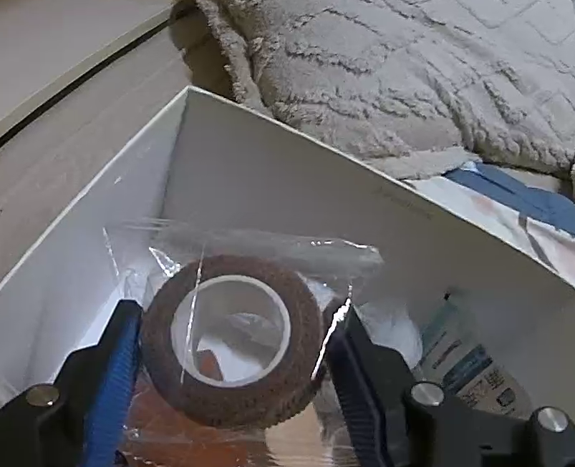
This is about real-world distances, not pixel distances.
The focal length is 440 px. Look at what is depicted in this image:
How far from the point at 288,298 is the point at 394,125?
33.1 centimetres

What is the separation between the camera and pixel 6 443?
5.8 centimetres

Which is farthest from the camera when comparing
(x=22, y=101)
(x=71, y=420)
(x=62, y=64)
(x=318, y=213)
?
(x=62, y=64)

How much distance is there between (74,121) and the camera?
1.212 ft

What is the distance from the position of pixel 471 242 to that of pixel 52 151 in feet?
1.087

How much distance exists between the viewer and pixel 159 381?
0.101 m

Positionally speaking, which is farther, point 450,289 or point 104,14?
point 104,14

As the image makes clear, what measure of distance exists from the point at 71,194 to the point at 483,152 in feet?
1.547

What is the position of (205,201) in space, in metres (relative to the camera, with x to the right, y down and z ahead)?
(-0.049, -0.019, 0.258)

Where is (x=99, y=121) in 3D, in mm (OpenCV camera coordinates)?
(-175, -104, 377)

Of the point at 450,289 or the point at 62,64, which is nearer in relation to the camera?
the point at 450,289

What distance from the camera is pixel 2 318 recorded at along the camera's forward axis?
0.120 metres

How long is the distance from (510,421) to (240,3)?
0.451 meters

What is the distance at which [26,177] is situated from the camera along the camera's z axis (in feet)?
1.023

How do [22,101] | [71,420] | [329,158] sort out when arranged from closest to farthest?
[71,420]
[329,158]
[22,101]

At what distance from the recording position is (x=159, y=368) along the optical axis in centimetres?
10.1

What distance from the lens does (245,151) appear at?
226mm

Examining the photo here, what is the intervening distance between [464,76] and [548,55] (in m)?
0.226

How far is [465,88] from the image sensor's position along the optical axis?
1.520 ft

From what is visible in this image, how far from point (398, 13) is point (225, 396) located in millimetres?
469

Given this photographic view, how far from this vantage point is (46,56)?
38.1cm

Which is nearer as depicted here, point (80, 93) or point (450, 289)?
point (450, 289)

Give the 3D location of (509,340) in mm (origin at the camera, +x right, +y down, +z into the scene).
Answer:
(150, 73, 262)
